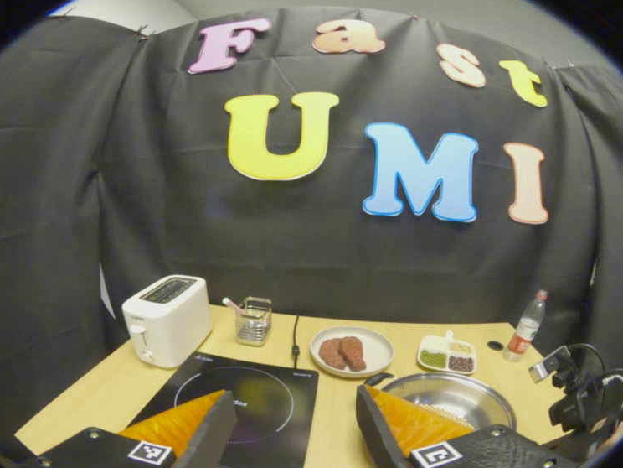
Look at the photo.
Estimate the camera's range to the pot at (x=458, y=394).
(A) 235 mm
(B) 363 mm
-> (B) 363 mm
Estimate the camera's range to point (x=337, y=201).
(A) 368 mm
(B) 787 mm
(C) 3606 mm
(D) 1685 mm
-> (B) 787 mm
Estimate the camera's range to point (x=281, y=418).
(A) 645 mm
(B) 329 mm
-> (B) 329 mm
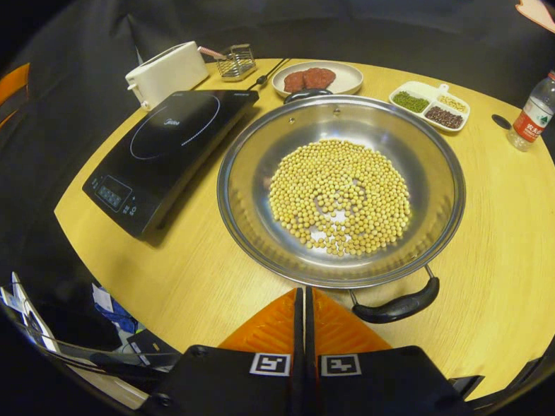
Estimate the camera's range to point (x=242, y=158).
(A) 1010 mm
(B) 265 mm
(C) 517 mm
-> (B) 265 mm
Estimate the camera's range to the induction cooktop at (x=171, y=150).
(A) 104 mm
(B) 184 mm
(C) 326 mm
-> (C) 326 mm
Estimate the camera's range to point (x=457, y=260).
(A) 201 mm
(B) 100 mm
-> (A) 201 mm
